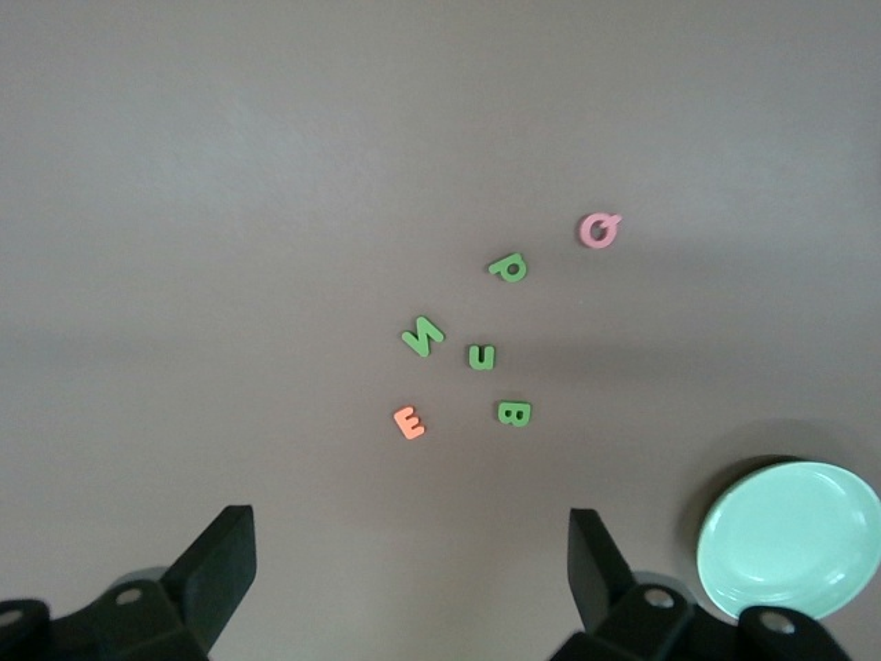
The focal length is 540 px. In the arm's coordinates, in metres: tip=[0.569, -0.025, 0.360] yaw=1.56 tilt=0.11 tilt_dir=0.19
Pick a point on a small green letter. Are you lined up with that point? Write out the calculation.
Small green letter: pixel (510, 267)
Spot straight below the gripper: (425, 328)
Error right in the image ≈ 0.081 m
Error up in the image ≈ 0.057 m
Image right, in the arm's axes = (cos(yaw), sin(yaw)) = (cos(1.56), sin(1.56)) = (0.011, 1.000)
Image up, in the arm's axes = (-sin(yaw), cos(yaw)) = (-1.000, 0.011)
Move = error right × image right + error up × image up = 0.081 × (0.011, 1.000) + 0.057 × (-1.000, 0.011) = (-0.056, 0.082) m
New position = tip + move = (0.569, -0.025) + (-0.056, 0.082) = (0.513, 0.057) m
Length of the move = √((-0.056)² + 0.082²) = 0.099 m
Lined up (within 0.02 m)? 0.099 ≥ 0.02, so no
